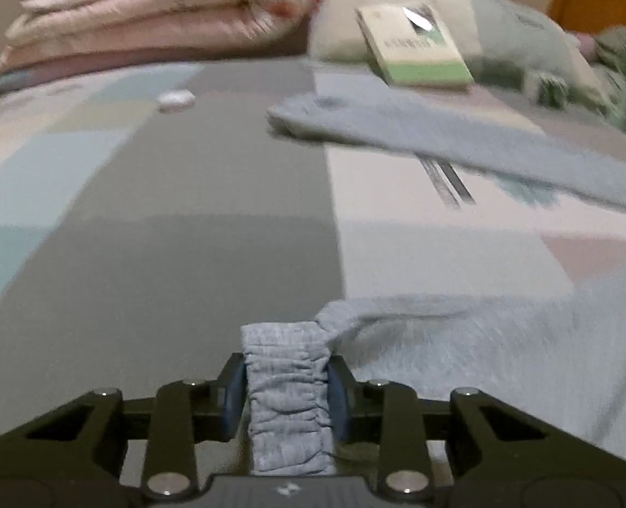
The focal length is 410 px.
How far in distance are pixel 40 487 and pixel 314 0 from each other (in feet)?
3.380

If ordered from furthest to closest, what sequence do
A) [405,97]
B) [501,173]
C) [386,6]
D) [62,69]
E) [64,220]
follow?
[62,69] → [386,6] → [405,97] → [501,173] → [64,220]

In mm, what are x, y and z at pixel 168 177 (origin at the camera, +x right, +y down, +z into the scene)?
(-135, -73, 361)

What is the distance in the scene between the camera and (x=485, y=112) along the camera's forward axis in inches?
22.77

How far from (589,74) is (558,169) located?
56.2 cm

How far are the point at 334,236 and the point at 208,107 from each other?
360 millimetres

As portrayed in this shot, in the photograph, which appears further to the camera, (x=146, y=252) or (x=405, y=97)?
(x=405, y=97)

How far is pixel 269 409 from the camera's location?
0.438 ft

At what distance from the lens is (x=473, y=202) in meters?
0.345

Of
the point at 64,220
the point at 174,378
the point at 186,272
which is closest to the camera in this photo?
the point at 174,378

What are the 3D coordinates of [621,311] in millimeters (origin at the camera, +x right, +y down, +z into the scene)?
(201, 35, 205)

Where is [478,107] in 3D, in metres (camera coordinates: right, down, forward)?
(0.277, -0.244, 0.605)

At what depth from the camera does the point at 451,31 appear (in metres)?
0.715

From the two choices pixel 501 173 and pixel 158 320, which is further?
pixel 501 173

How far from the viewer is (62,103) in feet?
2.095

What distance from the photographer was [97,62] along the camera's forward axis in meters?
0.856

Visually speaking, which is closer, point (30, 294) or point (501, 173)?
point (30, 294)

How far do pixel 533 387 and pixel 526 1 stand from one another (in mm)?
2526

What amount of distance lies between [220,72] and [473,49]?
1.696 ft

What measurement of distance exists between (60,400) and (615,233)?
46.4 cm

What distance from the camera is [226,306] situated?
23.1 cm

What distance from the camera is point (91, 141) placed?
452 millimetres

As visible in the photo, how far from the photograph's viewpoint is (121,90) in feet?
2.188
